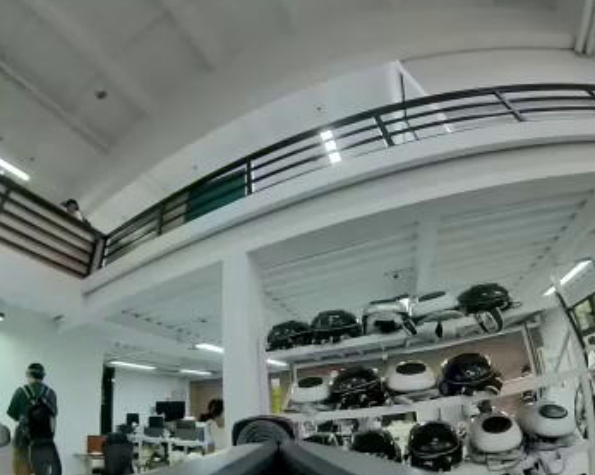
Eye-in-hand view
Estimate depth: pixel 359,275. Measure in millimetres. 3136 mm
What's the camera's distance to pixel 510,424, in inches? 38.9 in
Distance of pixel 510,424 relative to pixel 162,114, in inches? 215.9 in
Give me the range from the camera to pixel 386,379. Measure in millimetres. 1394 mm
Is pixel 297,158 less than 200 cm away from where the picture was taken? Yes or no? No
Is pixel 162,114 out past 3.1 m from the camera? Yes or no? Yes
